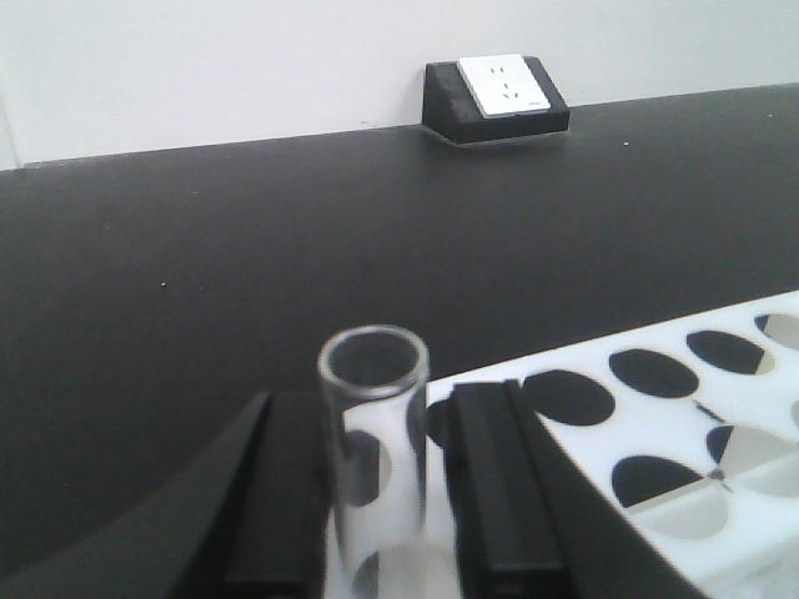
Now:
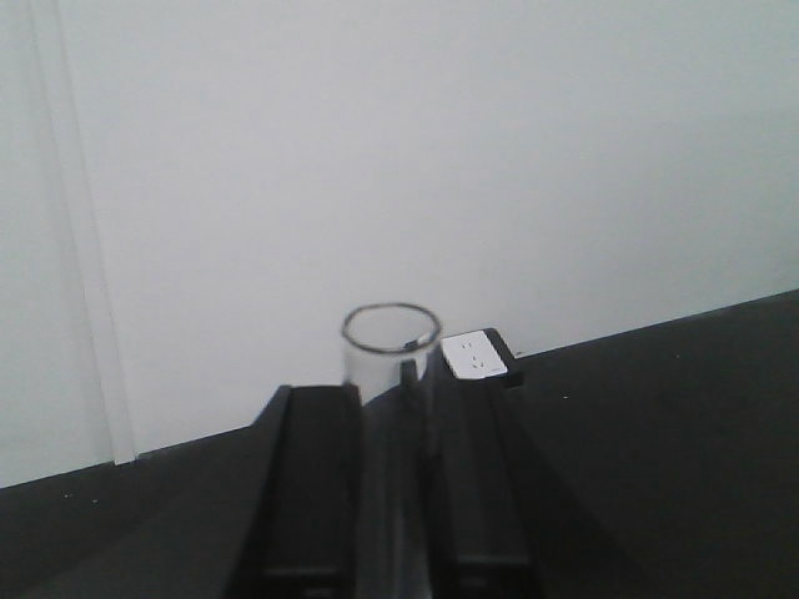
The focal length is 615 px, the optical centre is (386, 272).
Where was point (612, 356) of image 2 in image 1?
[684, 111]
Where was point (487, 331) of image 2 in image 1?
[528, 59]
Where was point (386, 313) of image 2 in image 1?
moved
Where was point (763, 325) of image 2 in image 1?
out of view
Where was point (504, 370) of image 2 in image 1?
[546, 104]
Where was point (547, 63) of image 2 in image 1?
out of view
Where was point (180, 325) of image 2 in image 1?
out of view
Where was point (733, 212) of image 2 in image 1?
out of view
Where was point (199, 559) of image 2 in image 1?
on the gripper
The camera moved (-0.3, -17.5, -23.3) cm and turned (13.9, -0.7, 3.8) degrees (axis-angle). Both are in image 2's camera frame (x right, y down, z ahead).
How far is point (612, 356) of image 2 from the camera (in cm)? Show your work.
Same point in image 1: (684, 111)
Lens distortion: small
With the camera's turn undone = (684, 111) rotated by (-13.9, 0.7, -3.8) degrees = (676, 244)
Parallax in y = 244 - 356 = -112 px
Pixels from centre = 244 - 272 = -28 px
Depth = (focal length · move down - pixels from centre · move ahead) / parallax = (615 · (-17.5) - (-28) · (-23.3)) / (-112) = (-10762.5 - 652.4) / (-112) = -11414.9 / (-112) = 101.9 cm
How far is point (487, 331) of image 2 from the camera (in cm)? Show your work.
Same point in image 1: (528, 59)
Lens distortion: small
With the camera's turn undone = (528, 59) rotated by (-13.9, 0.7, -3.8) degrees = (519, 207)
Parallax in y = 207 - 331 = -124 px
Pixels from centre = 207 - 272 = -65 px
Depth = (focal length · move down - pixels from centre · move ahead) / parallax = (615 · (-17.5) - (-65) · (-23.3)) / (-124) = (-10762.5 - 1514.5) / (-124) = -12277 / (-124) = 99.0 cm
